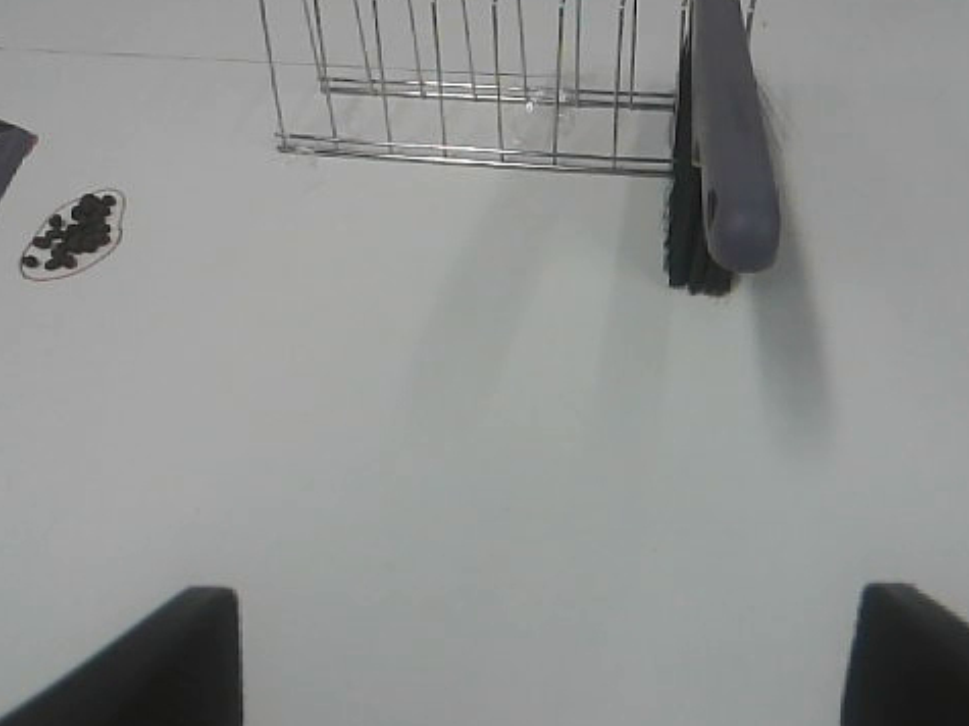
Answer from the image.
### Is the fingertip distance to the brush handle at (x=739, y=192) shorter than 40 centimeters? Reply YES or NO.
YES

